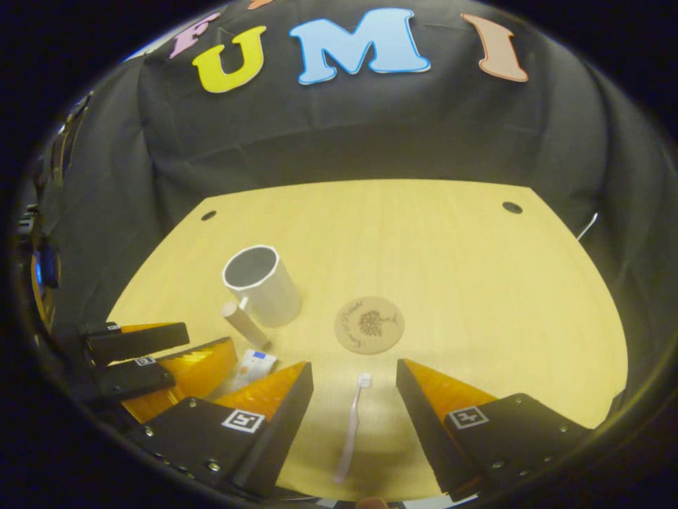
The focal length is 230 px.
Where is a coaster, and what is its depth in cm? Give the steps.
Pixel: (369, 319)
Opposite edges: (335, 325), (403, 325)
Size in the image = 403 - 335 = 68 px
Actual size: about 8.3 cm
Depth = focal length * actual size / size in the image = 230 * 8.3 / 68 = 28.1 cm
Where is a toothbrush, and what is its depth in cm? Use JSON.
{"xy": [365, 375], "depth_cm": 21.6}
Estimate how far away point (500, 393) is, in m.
0.17
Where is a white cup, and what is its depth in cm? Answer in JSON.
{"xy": [258, 283], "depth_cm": 21.2}
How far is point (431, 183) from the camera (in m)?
0.57
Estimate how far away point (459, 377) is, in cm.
20.0
